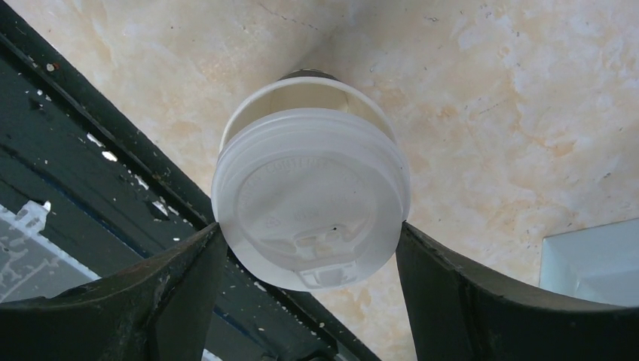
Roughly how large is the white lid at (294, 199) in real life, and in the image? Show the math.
True size ≈ 8.2 cm
Edge pixels: (212, 199), (409, 199)
Size in the image = 409 − 212 = 197 px
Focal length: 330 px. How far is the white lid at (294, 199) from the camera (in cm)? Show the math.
Depth = focal length × true size / size in the image = 330 × 8.2 / 197 = 13.7 cm
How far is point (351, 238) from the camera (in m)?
0.14
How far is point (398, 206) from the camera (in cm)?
13.3
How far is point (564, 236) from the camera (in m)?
0.32
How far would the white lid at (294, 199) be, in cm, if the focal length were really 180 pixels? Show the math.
Depth = focal length × true size / size in the image = 180 × 8.2 / 197 = 7.5 cm
